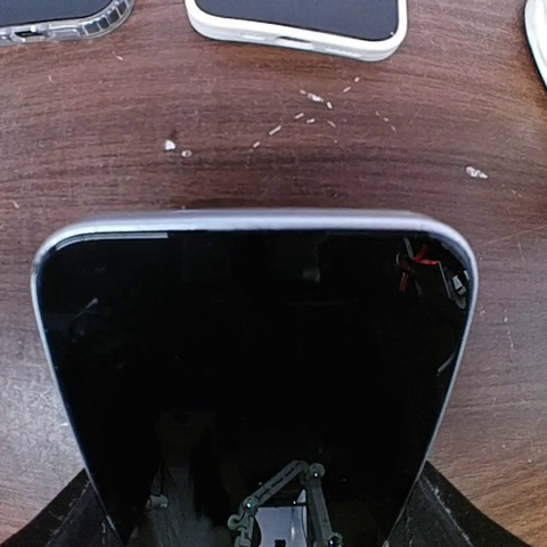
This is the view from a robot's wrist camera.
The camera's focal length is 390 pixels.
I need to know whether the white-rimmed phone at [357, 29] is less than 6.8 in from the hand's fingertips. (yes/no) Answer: Yes
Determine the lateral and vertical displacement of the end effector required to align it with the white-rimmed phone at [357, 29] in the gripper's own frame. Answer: 1.3 in right and 4.6 in up
